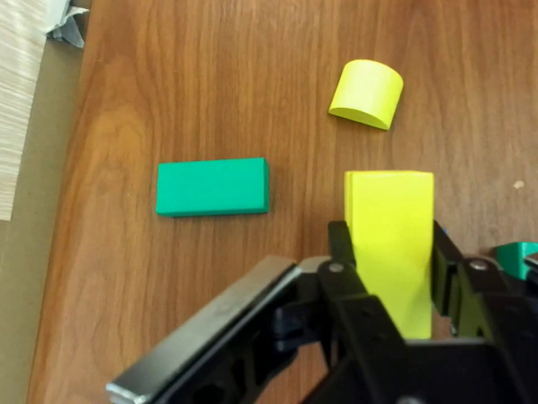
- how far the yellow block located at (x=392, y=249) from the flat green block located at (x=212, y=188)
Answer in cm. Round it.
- 11 centimetres.
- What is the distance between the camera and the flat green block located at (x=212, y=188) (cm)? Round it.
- 22 centimetres.
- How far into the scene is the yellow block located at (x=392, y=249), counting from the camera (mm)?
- 152 millimetres.
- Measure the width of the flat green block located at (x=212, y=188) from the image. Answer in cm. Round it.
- 3 centimetres.
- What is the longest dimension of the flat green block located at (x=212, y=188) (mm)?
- 61 millimetres.
